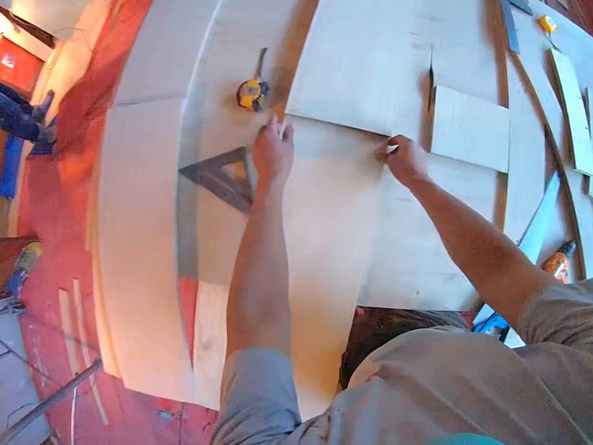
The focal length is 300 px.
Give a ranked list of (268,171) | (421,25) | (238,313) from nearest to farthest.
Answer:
(238,313) < (268,171) < (421,25)

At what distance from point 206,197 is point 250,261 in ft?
1.058

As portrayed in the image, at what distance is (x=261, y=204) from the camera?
0.502m

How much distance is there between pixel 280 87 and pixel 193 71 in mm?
253

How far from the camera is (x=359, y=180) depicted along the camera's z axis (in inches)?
26.06

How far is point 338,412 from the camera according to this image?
0.277 meters

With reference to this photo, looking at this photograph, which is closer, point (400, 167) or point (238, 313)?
point (238, 313)

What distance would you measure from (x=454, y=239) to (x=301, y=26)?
63.2cm

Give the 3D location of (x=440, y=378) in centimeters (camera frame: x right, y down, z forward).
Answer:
(15.4, 17.8, 26.8)

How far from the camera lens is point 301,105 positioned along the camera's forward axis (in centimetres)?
64.0

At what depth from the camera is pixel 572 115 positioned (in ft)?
1.910

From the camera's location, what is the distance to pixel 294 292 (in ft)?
2.357

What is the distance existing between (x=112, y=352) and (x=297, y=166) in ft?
2.481

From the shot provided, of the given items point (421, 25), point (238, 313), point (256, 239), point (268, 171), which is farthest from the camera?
point (421, 25)

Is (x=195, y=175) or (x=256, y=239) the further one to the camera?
(x=195, y=175)

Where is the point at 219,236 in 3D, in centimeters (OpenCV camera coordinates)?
(-18.8, 3.5, 70.1)

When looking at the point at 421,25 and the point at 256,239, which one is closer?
the point at 256,239

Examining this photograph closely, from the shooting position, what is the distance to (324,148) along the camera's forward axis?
0.659 m

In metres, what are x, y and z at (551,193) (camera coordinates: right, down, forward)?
(0.754, -0.084, 0.630)

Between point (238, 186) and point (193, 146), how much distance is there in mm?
154

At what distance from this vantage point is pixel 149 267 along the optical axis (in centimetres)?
112.7

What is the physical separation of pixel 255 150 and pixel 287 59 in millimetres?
271

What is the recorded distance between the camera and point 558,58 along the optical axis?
59.5cm
